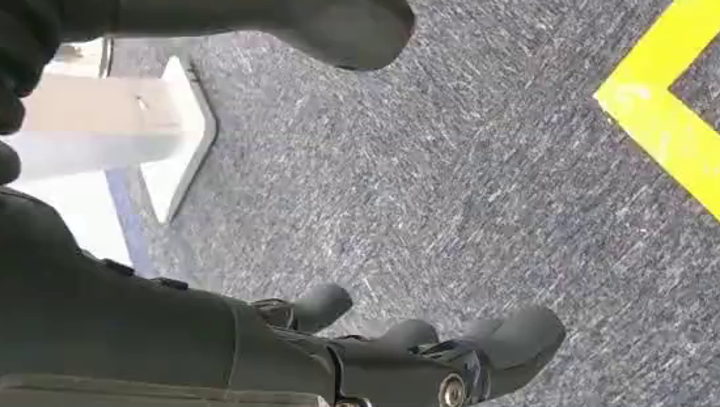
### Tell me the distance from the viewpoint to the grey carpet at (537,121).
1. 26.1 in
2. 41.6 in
1

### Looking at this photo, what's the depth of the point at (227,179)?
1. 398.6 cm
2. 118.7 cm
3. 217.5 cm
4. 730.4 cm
2

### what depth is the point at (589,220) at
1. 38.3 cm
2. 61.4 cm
2

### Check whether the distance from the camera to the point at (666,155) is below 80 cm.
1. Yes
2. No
1

